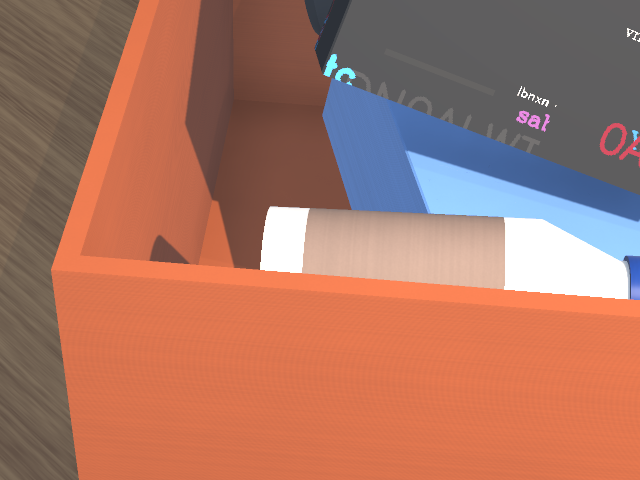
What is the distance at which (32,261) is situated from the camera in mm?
768

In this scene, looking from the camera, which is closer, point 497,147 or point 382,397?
point 382,397

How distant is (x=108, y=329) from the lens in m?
0.463

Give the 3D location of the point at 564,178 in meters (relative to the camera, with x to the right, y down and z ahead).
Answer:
(0.108, -0.027, 0.611)

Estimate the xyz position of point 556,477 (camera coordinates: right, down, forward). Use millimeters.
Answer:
(85, 85, 496)

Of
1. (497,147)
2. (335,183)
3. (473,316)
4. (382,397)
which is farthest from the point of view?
(335,183)

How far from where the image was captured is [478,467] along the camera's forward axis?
1.625 feet

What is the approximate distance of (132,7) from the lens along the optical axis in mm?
963

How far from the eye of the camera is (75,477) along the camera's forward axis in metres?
0.658

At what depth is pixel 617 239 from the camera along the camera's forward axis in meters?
0.586

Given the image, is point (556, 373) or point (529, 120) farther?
point (529, 120)

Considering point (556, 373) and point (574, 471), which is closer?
point (556, 373)

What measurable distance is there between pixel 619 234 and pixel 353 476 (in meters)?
0.169

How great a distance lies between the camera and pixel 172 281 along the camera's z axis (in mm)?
445

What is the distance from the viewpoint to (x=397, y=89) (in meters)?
0.545

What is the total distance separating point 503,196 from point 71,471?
0.246m

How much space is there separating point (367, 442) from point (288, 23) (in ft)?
1.333

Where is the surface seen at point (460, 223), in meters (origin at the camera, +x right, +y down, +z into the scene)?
(0.051, -0.006, 0.501)

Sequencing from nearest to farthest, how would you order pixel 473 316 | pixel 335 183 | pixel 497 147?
pixel 473 316, pixel 497 147, pixel 335 183

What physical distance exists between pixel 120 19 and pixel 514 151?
0.417 meters

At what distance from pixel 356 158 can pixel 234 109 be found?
22.1 cm

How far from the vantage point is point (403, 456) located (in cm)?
49.5

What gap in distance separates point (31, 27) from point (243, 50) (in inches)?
6.82
